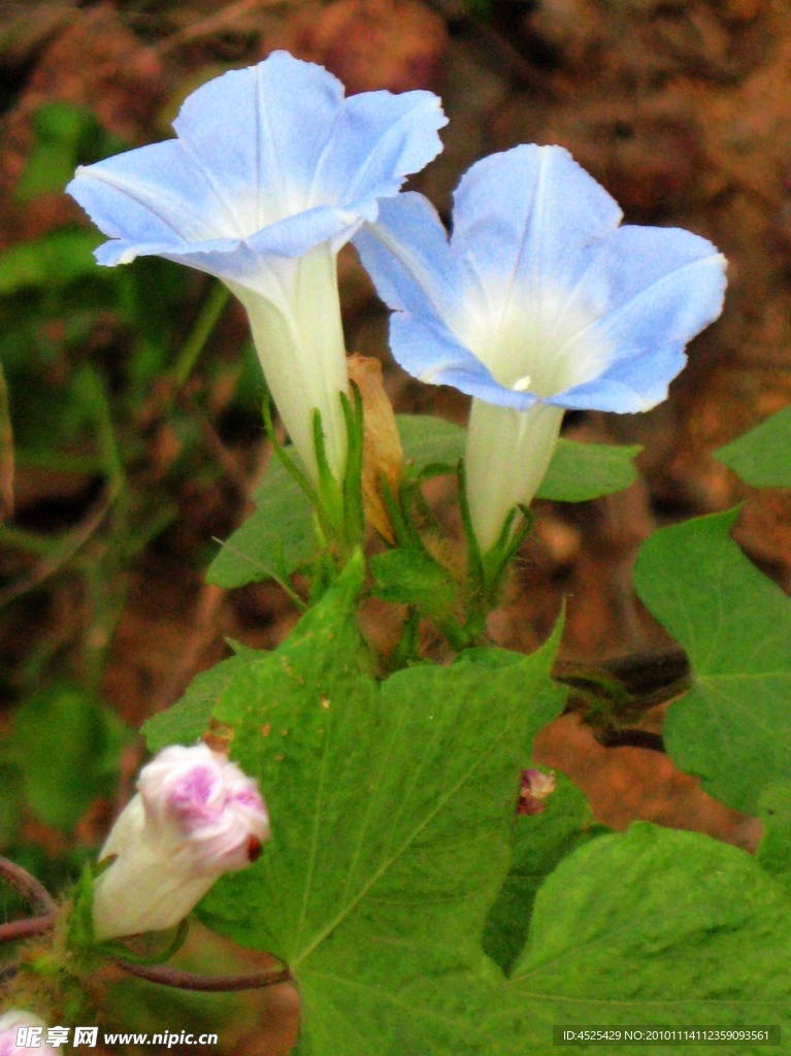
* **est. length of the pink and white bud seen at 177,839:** 21 mm
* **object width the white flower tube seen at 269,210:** 46 mm
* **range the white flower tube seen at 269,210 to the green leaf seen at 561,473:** 57 mm
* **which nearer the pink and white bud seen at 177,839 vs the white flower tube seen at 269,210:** the pink and white bud
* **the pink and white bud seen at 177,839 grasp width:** 11 mm
